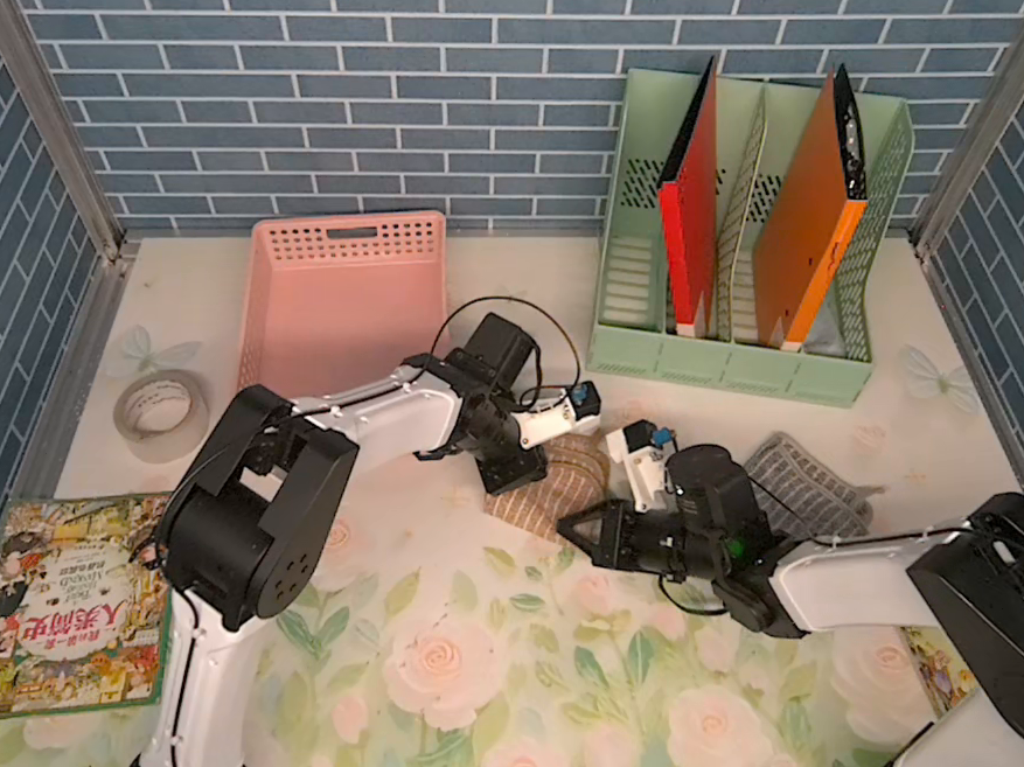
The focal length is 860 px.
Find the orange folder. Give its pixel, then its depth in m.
(806, 234), 0.865 m
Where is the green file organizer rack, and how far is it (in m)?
(759, 126), 1.051 m
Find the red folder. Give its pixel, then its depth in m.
(688, 186), 0.888 m
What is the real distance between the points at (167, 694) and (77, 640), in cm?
32.2
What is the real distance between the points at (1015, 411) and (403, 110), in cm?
86.7
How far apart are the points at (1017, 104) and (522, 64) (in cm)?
61.8
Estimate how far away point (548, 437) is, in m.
0.889
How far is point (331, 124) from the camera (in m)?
1.123
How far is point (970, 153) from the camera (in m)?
1.141
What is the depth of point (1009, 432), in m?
1.089
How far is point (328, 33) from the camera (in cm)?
102.0
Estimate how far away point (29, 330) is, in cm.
106.8
